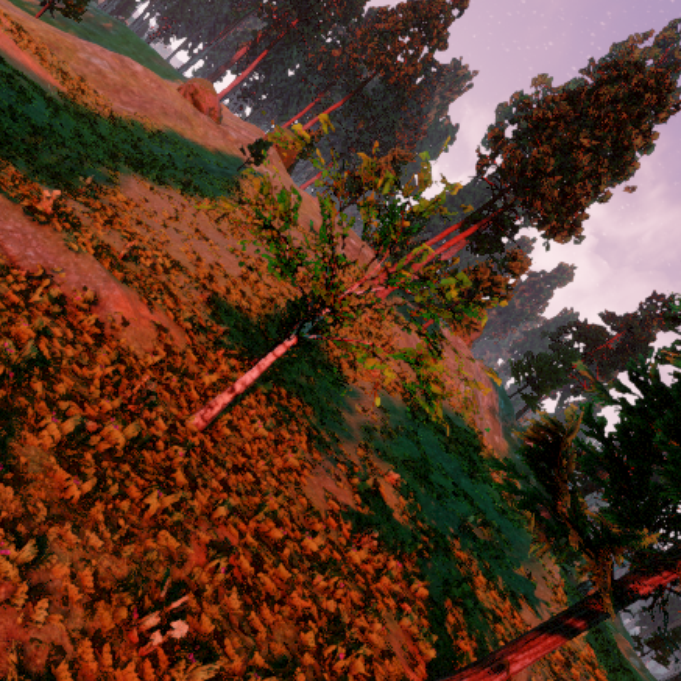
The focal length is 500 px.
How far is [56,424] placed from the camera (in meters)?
6.88

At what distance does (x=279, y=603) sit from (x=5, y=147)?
19.0m

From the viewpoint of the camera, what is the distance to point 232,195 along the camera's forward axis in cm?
3309

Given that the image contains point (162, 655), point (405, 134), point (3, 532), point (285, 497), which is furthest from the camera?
point (405, 134)

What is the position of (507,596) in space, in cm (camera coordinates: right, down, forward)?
(499, 784, 1579)

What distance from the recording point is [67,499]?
5.93 metres

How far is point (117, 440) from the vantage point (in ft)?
24.8

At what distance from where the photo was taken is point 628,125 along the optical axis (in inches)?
1395

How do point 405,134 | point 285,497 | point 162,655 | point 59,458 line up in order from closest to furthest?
point 162,655
point 59,458
point 285,497
point 405,134

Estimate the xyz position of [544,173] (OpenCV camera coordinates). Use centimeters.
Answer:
(1395, -1159, 3724)

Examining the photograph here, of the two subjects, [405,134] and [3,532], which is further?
[405,134]

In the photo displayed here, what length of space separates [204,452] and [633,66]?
1715 inches

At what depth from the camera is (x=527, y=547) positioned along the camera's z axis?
19.0 m

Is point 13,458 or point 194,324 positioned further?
point 194,324

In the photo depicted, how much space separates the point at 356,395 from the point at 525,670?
34.7 feet

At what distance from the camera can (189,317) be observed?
1548 cm

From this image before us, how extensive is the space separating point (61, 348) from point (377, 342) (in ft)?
64.7

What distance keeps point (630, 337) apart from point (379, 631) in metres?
73.3

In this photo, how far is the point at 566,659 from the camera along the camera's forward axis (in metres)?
14.5

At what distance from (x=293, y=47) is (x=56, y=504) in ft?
290

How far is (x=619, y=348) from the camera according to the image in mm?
69868

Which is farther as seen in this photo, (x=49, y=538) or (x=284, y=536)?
(x=284, y=536)

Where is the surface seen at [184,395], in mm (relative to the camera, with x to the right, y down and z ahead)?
(-3822, 1332, 11699)
